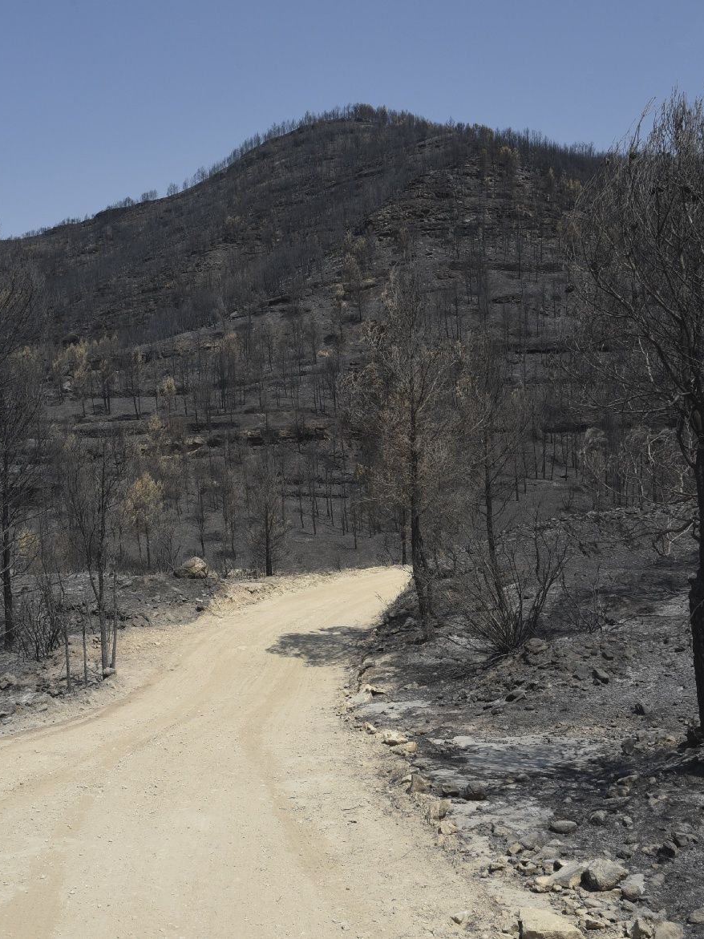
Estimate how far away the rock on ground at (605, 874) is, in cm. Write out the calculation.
Opposite edges: (582, 874), (628, 874)
True size ~ 34.9 cm
Apparent size = 628 - 582 = 46 px
Focal length ~ 770 px
Depth = focal length * true size / apparent size = 770 * 34.9 / 46 = 584.2 cm
